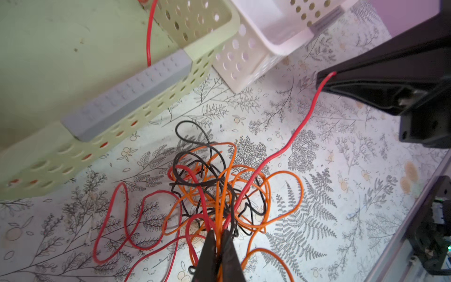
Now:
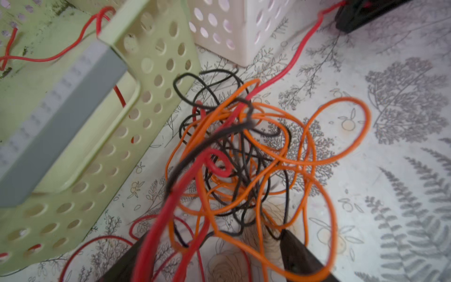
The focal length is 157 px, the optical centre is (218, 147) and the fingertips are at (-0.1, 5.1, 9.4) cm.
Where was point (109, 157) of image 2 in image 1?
[127, 121]
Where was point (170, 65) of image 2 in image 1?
[195, 72]
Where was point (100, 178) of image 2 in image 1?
[110, 136]
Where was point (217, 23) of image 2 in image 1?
[231, 59]
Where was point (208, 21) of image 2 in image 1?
[226, 54]
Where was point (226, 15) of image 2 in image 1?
[242, 62]
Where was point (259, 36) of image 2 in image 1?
[251, 80]
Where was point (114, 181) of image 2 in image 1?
[114, 141]
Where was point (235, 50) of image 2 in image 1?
[235, 81]
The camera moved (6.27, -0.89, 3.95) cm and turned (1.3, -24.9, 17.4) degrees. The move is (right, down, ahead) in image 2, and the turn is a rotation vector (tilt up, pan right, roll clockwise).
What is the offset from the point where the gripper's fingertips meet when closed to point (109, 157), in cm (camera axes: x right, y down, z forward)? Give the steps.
Same point in image 1: (127, 121)
Lens distortion: small
With the camera's turn undone = (127, 121) rotated by (-1.3, 24.9, -17.4) degrees = (200, 143)
Shift in x = 200 − 109 = 91 px
Pixels from centre = 200 − 218 = -18 px
Depth = (focal length × move right − pixels from centre × move ahead) / shift = (157 × 6.27 − (-18) × 3.95) / 91 = (984.39 − (-71.1)) / 91 = 1055.49 / 91 = 11.6 cm
Right of the camera = (x − centre x) × depth / focal length = (109 − 218) × 11.6 / 157 = -8.1 cm
Down from the camera = (y − centre y) × depth / focal length = (157 − 147) × 11.6 / 157 = 0.7 cm
From the fingertips = (right, down, depth) − fingertips = (-8.1, 0.7, 11.6) − (-0.1, 5.1, 9.4) = (-8.0, -4.4, 2.2) cm
If I closed now, would that point be between the fingertips? no
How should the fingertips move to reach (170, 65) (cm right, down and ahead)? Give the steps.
Same point in image 1: (195, 72)
Lens distortion: small
With the camera's turn undone = (195, 72) rotated by (-1.3, 24.9, -17.4) degrees = (242, 76)
Shift in x = 242 − 170 = 72 px
Pixels from centre = 242 − 218 = 24 px
Depth = (focal length × move right − pixels from centre × move ahead) / shift = (157 × 6.27 − 24 × 3.95) / 72 = (984.39 − 94.8) / 72 = 889.59 / 72 = 12.4 cm
Right of the camera ≈ -3.7 cm
Down from the camera ≈ -6.0 cm
From the fingertips = (right, down, depth) − fingertips = (-3.7, -6.0, 12.4) − (-0.1, 5.1, 9.4) = (-3.6, -11.1, 3.0) cm
If I closed now, would that point be between the fingertips? no
